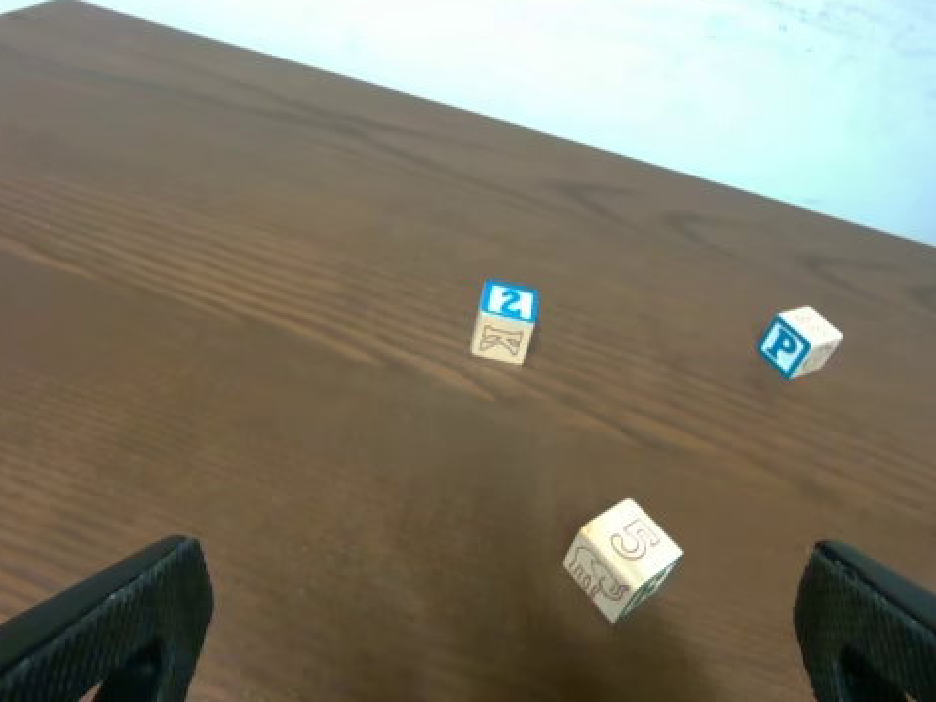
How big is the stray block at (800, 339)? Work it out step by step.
Real span ~ 4.1 cm
Opposite edges: (776, 368), (821, 316)
Apparent span = sqrt((821 - 776)**2 + (368 - 316)**2) = 69 px
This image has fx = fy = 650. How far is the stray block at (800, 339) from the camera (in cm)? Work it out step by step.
Depth = focal length * real span / apparent span = 650 * 4.1 / 69 = 38.6 cm
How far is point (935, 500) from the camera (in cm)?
33.7
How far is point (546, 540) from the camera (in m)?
0.271
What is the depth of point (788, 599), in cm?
27.3
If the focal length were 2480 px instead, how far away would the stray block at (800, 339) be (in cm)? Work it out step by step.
Depth = focal length * real span / apparent span = 2480 * 4.1 / 69 = 147.4 cm
